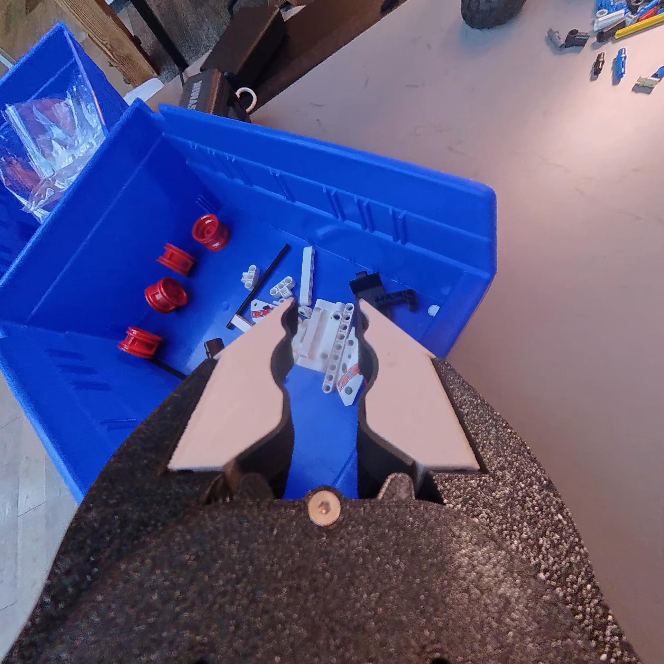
How do the point at x=89, y=466 and the point at x=195, y=233 compare, which is closer to the camera?
A. the point at x=195, y=233 B. the point at x=89, y=466
Answer: B.
How do the point at x=104, y=42 and the point at x=58, y=422 compare, which is closer to the camera?
A. the point at x=104, y=42 B. the point at x=58, y=422
Answer: B.
How do the point at x=0, y=523 and the point at x=148, y=299 compare, which is closer to the camera?
A. the point at x=148, y=299 B. the point at x=0, y=523
Answer: A.
Guess how far the point at x=180, y=300 is from the lens.
A. 27.3 centimeters B. 9.0 centimeters C. 5.2 centimeters D. 15.7 centimeters
Answer: A.
Estimate how far the point at x=0, y=523 lies from the point at x=180, y=300 in the physical scene.
A. 183.2 centimeters B. 704.7 centimeters C. 359.3 centimeters
Answer: A.
